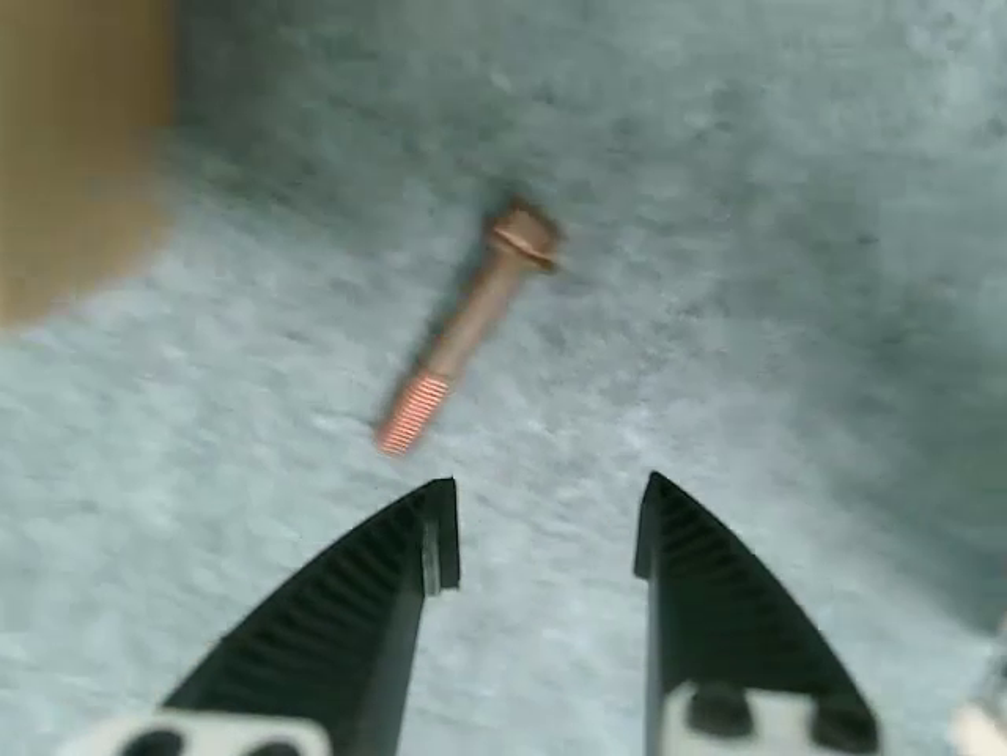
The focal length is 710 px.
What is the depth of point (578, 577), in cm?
21.1
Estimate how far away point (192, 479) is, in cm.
20.2
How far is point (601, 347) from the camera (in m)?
0.18
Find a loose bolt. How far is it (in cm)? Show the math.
Location: (474, 323)
Opposite edges: (391, 409), (545, 219)
Span in the image = √((545 − 391)² + (409 − 219)²) = 245 px
Actual span ≈ 6.5 cm
Distance = focal length × actual span ÷ span in the image = 710 × 6.5 ÷ 245 = 18.8 cm
